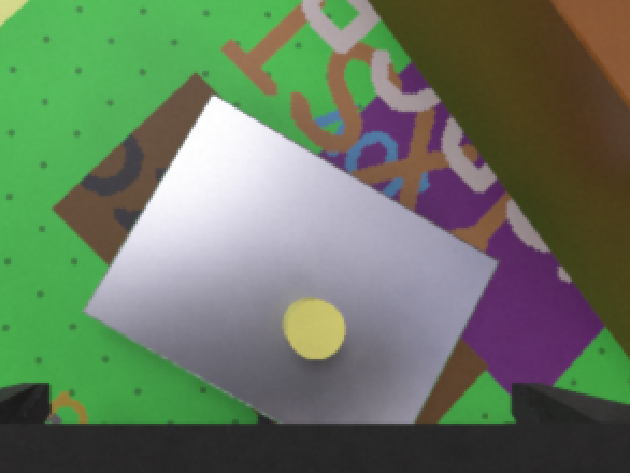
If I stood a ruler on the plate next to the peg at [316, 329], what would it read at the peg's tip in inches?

0.4

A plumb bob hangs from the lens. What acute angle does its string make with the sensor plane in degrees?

83

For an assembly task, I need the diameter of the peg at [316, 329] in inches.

0.5

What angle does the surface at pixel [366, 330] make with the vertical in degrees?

90

